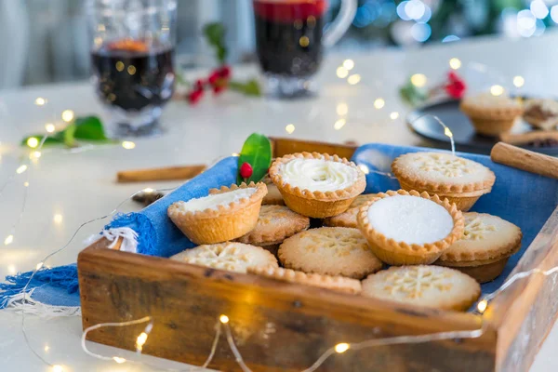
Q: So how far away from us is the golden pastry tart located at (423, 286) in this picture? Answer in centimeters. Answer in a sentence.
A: It's about 65.4cm away.
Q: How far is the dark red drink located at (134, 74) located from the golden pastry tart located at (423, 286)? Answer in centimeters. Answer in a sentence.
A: That's roughly 44.0cm.
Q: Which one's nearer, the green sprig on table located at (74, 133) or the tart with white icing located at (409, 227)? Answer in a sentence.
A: The tart with white icing is closer.
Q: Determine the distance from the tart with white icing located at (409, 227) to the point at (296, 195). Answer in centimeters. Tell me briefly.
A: Looks like 8.5cm.
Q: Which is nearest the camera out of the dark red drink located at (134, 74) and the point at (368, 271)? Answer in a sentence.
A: The point at (368, 271) is closer to the camera.
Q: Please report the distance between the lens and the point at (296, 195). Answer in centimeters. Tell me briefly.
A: 74.3cm from the camera.
